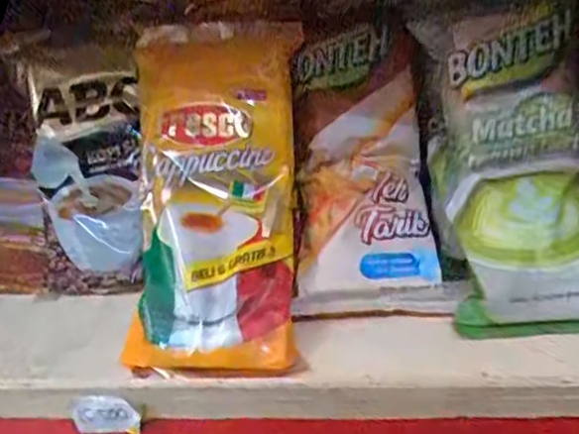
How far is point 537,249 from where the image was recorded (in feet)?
1.435

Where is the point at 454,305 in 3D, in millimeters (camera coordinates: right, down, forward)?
(123, 66, 463)

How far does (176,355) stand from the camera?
1.379ft

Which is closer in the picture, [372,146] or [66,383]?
[66,383]

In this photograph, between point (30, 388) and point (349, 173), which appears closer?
point (30, 388)

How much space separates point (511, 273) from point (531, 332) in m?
0.043

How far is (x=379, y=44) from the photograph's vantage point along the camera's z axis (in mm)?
490

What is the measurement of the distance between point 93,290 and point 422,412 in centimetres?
27.7

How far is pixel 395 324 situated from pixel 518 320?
0.086 metres

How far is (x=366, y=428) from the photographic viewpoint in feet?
1.365

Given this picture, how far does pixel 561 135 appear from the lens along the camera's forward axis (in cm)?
45.4

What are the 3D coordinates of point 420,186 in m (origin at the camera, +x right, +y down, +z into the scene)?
(0.109, -0.025, 0.516)

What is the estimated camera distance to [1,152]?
589 mm

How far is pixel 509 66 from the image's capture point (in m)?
0.445

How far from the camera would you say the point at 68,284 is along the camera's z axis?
50.9 cm

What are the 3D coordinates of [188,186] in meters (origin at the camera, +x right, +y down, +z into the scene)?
(-0.074, -0.022, 0.459)

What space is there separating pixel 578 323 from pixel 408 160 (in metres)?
0.178

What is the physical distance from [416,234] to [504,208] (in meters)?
0.068

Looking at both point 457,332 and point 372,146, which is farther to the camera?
point 372,146

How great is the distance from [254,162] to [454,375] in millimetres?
205

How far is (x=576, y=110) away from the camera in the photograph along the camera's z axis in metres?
0.445
